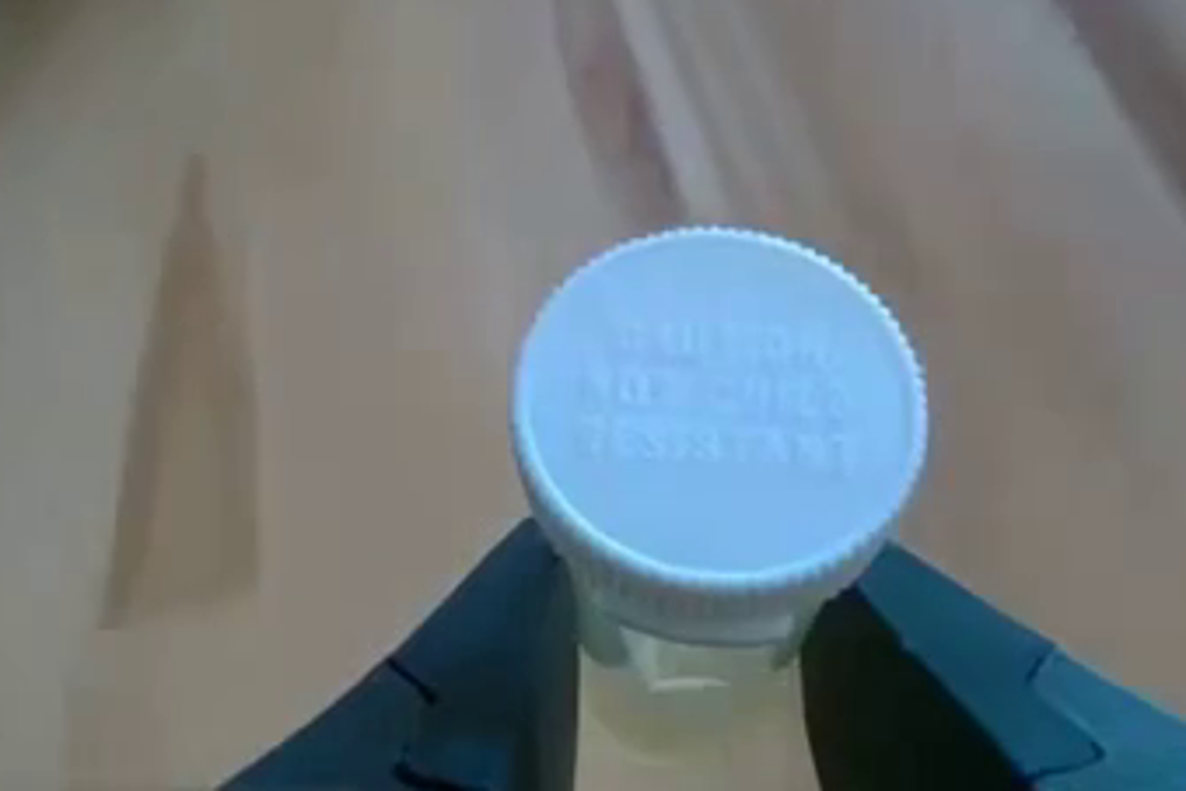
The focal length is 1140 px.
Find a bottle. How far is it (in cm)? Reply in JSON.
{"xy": [722, 397], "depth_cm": 7.2}
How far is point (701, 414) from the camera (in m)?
0.072
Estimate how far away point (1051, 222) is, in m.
0.211
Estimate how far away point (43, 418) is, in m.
0.235
